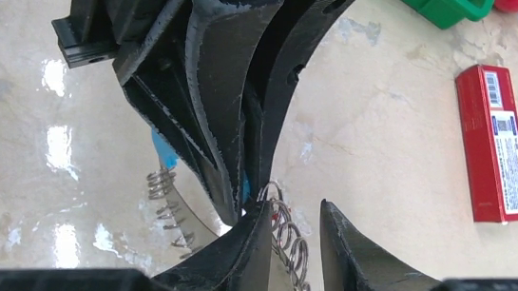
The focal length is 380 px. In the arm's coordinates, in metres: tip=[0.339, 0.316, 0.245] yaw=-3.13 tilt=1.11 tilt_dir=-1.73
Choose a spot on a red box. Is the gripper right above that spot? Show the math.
Red box: pixel (501, 195)
Going straight down, the gripper lands at: (223, 228)
Gap right in the image ≈ 0.300 m
Gap up in the image ≈ 0.038 m
Image right, in the arm's axes = (cos(yaw), sin(yaw)) = (cos(-3.13), sin(-3.13)) = (-1.000, -0.012)
Image up, in the arm's axes = (-sin(yaw), cos(yaw)) = (0.012, -1.000)
Move = gap right * image right + gap up * image up = 0.300 * (-1.000, -0.012) + 0.038 * (0.012, -1.000) = (-0.300, -0.042) m
New position = tip + move = (0.339, 0.316) + (-0.300, -0.042) = (0.039, 0.274) m
Length of the move = sqrt((-0.300)^2 + (-0.042)^2) = 0.303 m
Lined up (within 0.02 m)? 0.303 >= 0.02, so no
